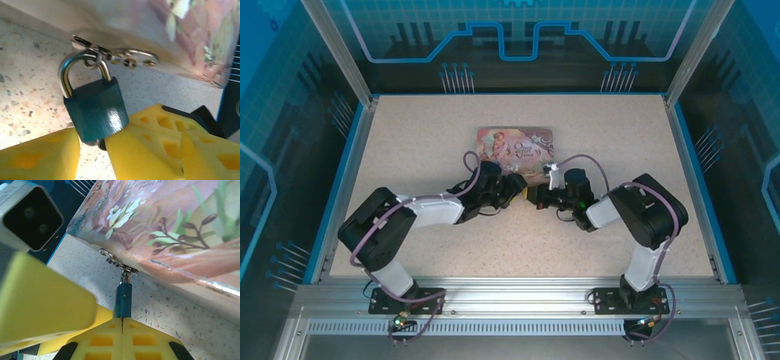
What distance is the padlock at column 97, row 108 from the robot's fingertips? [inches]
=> 0.9 in
